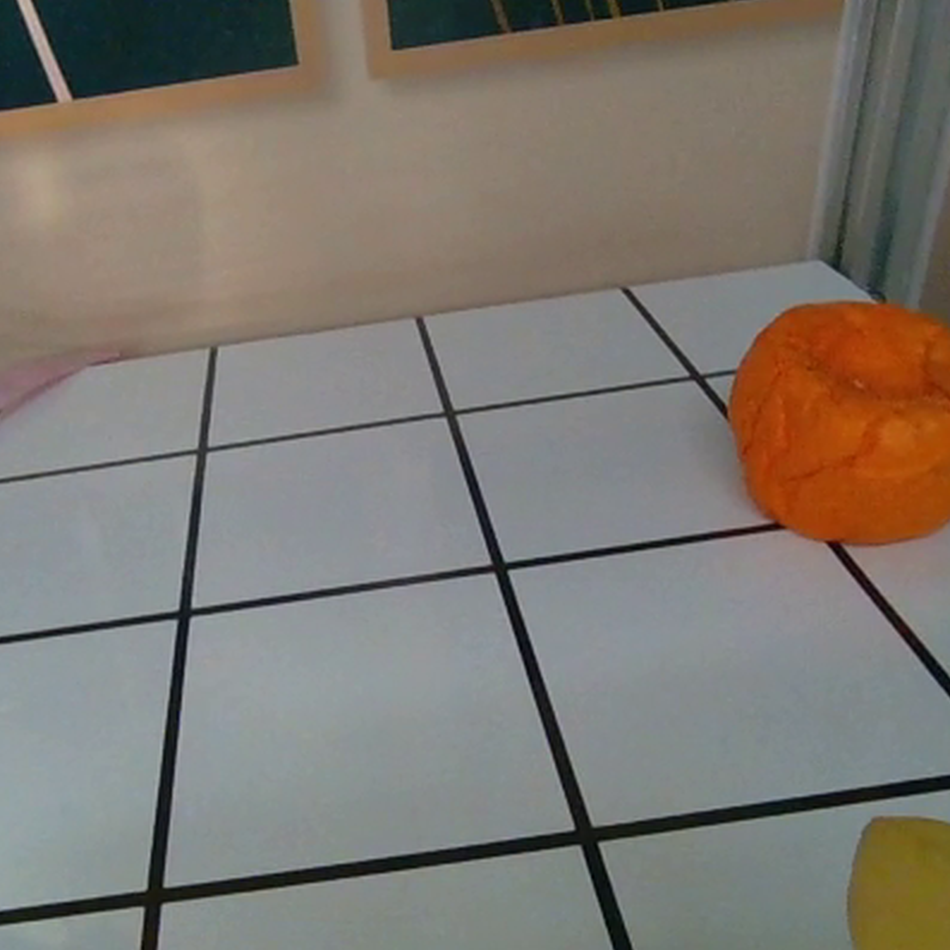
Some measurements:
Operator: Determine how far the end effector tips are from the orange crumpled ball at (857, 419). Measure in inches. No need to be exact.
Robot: 9
